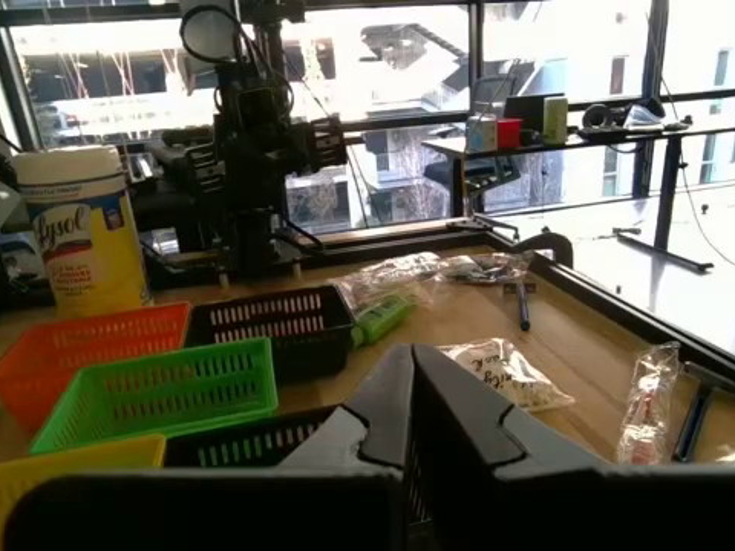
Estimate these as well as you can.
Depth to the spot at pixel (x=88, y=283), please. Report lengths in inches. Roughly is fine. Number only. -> 22
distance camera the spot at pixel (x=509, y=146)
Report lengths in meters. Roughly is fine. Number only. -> 2.43
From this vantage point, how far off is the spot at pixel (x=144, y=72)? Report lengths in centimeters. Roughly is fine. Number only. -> 327
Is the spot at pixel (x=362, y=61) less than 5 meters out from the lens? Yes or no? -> yes
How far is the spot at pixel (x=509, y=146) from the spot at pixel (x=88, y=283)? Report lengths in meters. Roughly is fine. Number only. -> 2.23
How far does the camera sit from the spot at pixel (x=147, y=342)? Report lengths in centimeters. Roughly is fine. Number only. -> 51
